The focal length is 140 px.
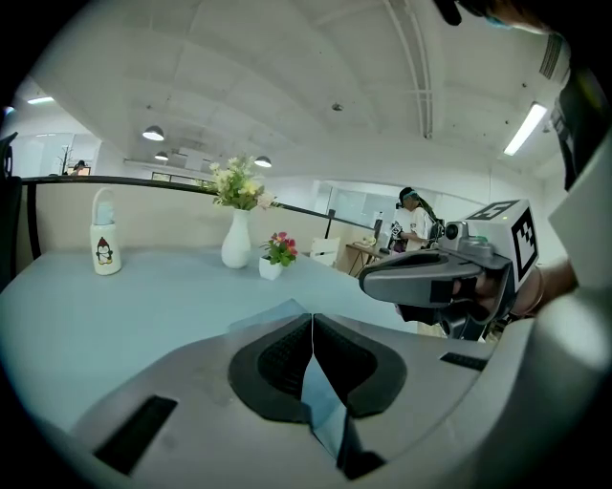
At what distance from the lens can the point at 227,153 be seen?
4620 mm

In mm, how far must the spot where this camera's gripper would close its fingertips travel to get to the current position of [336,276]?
517

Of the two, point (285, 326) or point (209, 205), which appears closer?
point (285, 326)

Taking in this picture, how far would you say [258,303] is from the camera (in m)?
0.32

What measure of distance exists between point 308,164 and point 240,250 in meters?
4.44

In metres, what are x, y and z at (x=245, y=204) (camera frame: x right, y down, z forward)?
(-0.205, -0.126, 0.432)

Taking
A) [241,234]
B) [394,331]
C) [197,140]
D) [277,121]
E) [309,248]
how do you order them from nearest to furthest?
1. [394,331]
2. [241,234]
3. [309,248]
4. [277,121]
5. [197,140]

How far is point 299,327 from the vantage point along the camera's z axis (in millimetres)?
86

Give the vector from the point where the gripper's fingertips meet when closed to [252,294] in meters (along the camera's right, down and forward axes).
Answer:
(-0.154, 0.078, 0.239)

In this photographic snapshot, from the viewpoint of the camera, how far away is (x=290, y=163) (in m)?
4.50

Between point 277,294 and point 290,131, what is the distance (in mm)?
4962

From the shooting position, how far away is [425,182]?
247.9 centimetres

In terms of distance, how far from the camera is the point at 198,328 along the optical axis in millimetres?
194

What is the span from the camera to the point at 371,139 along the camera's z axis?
304.4 cm

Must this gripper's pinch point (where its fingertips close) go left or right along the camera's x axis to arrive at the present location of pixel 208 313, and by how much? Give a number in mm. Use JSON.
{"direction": "left", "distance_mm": 210}

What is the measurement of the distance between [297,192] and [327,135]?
201.2 centimetres

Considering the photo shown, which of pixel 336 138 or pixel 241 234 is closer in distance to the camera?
pixel 241 234

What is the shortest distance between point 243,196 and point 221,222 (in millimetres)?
298

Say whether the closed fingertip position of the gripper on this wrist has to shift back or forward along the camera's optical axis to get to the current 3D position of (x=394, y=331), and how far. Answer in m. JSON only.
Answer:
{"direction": "back", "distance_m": 0.045}

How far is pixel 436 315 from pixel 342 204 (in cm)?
460.9

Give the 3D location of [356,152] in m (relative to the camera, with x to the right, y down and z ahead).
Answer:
(1.226, -2.405, 3.307)

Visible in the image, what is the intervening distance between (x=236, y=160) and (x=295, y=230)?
2.192 ft

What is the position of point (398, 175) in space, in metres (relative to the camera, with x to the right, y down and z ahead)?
(2.032, -1.578, 2.814)

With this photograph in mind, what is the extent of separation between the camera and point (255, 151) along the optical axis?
180.60 inches

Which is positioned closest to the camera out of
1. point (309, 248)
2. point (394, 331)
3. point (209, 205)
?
point (394, 331)

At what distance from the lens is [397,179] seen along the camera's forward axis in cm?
283.7
